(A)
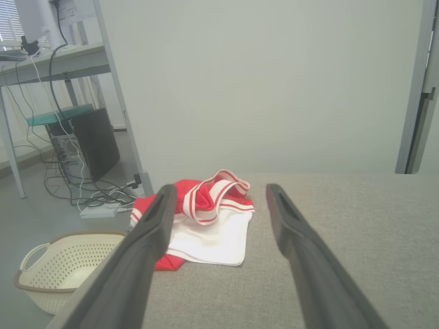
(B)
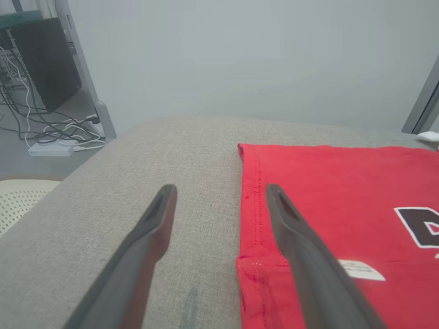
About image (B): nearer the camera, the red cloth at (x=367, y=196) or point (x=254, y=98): the red cloth at (x=367, y=196)
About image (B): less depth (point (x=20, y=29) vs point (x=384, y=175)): point (x=384, y=175)
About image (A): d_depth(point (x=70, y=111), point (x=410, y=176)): 39 inches
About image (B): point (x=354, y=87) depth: 22 inches
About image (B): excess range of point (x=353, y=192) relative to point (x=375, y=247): 2 inches
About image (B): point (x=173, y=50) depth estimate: 25 inches
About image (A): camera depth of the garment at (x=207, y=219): 12 inches
